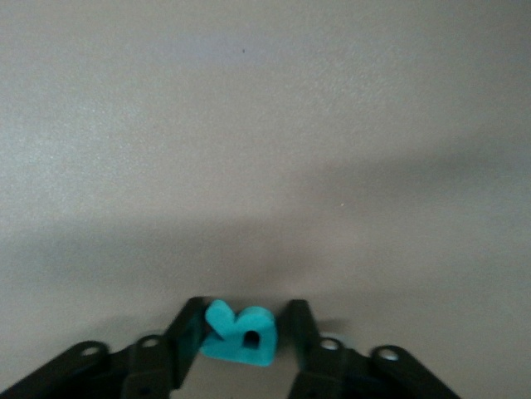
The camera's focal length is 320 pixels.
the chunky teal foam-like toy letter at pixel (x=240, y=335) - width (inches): 1.2
